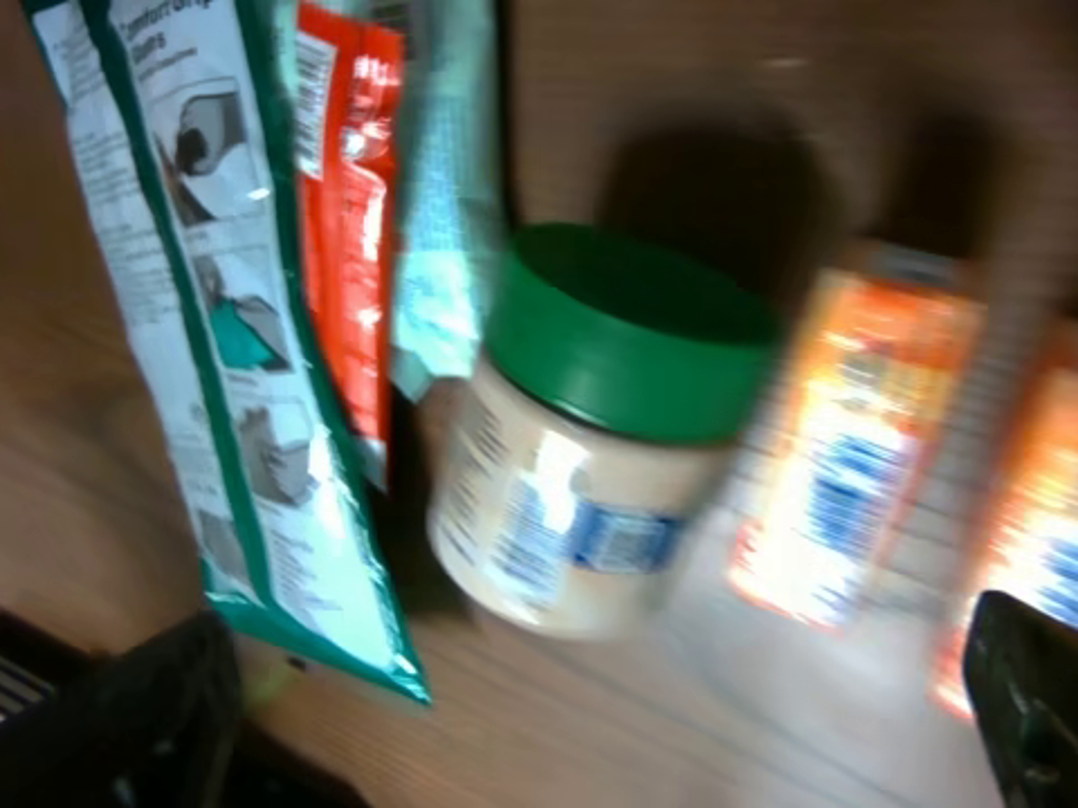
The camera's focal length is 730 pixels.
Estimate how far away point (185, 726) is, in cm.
7.9
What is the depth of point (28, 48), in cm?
27.9
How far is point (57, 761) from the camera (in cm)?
6.3
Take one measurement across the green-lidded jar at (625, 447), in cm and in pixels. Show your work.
True span ~ 6.0 cm
Opposite edges: (465, 398), (722, 477)
Apparent span = sqrt((722 - 465)**2 + (477 - 398)**2) = 269 px
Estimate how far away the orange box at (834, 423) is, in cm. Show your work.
True span ~ 2.7 cm
Opposite edges: (784, 404), (925, 457)
Apparent span = sqrt((925 - 784)**2 + (457 - 404)**2) = 151 px
Depth = focal length * true span / apparent span = 730 * 2.7 / 151 = 13.1 cm
